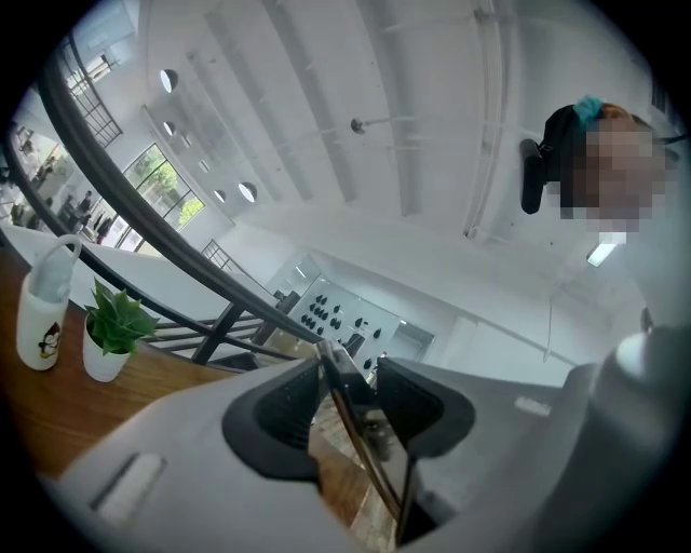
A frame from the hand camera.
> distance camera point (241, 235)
4527 mm
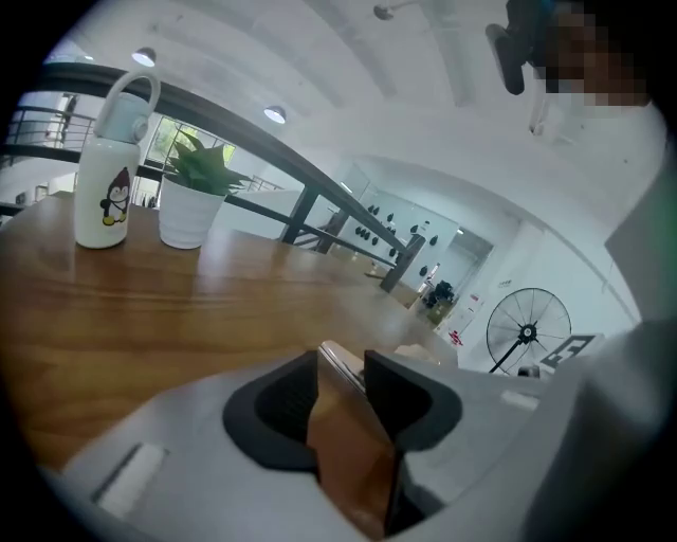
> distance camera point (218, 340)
123 mm
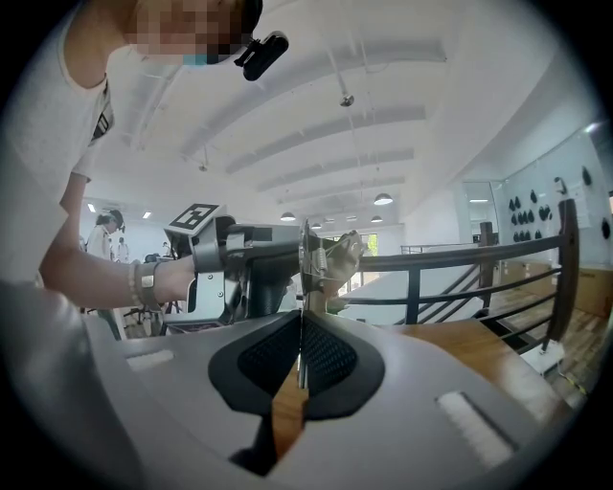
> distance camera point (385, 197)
3306 mm
